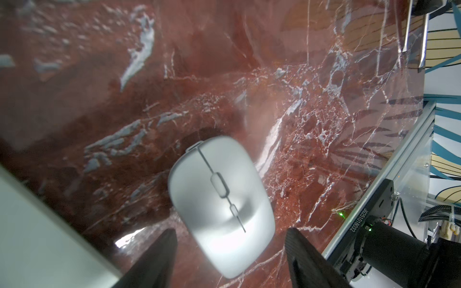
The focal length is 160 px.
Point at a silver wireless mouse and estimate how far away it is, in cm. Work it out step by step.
Pixel: (218, 195)
Edges: (187, 227), (261, 181)
Apparent size = sqrt((261 - 187)^2 + (227 - 181)^2) = 87 px
Physical size: about 5.3 cm
Depth = focal length * physical size / apparent size = 160 * 5.3 / 87 = 9.7 cm
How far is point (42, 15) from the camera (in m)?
0.07
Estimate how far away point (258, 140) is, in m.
0.13
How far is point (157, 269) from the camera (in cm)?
7.2
